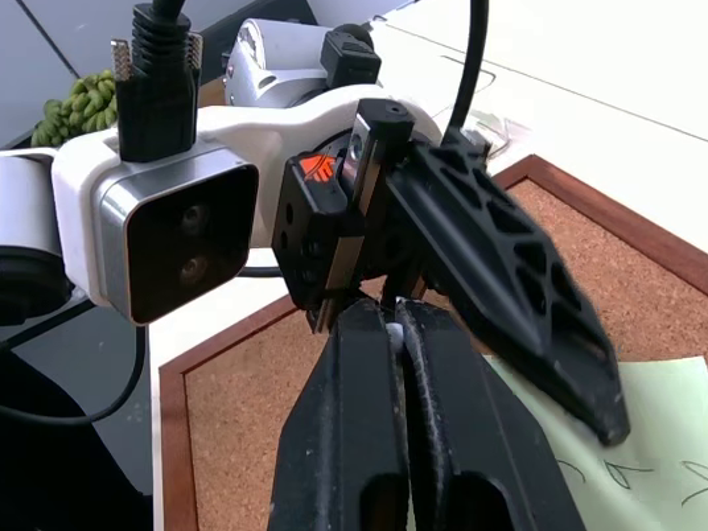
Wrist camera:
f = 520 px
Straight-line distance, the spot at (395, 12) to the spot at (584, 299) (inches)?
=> 30.1 inches
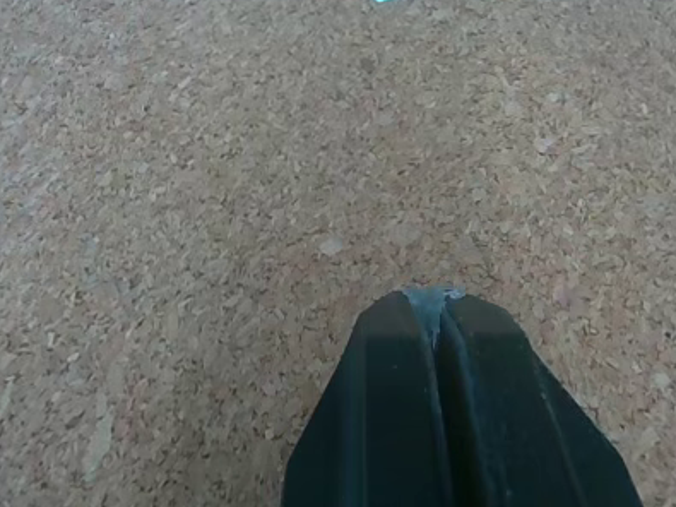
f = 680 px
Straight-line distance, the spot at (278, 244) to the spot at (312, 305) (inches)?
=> 0.5 inches
